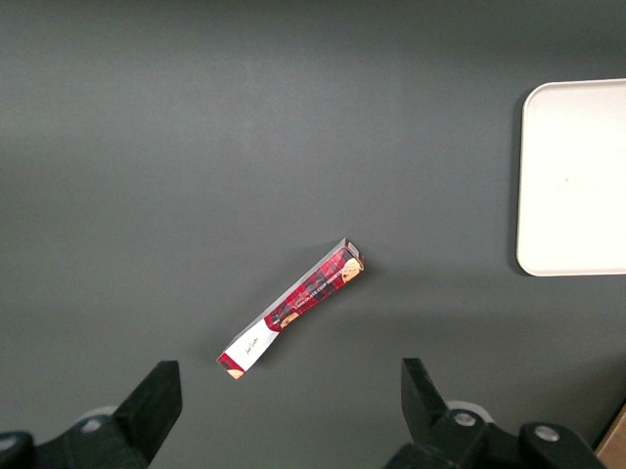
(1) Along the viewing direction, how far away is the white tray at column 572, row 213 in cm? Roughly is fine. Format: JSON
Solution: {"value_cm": 54}
